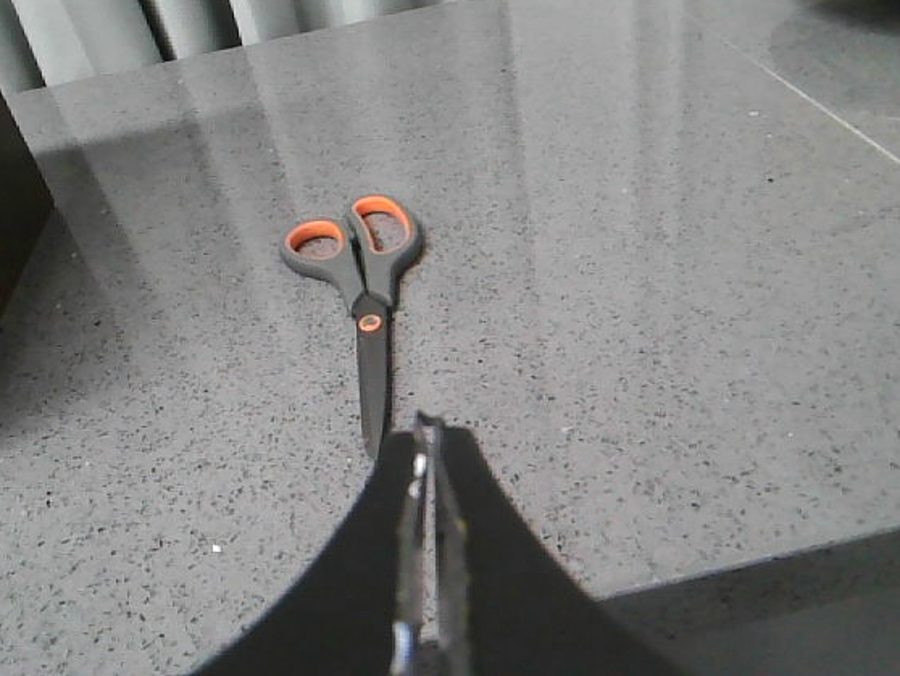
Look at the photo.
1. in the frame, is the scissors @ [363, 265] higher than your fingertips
yes
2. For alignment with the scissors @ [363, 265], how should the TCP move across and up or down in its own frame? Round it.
left 0.03 metres, down 0.08 metres
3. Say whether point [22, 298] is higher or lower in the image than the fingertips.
higher
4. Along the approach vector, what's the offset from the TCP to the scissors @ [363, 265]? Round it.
approx. 0.30 metres
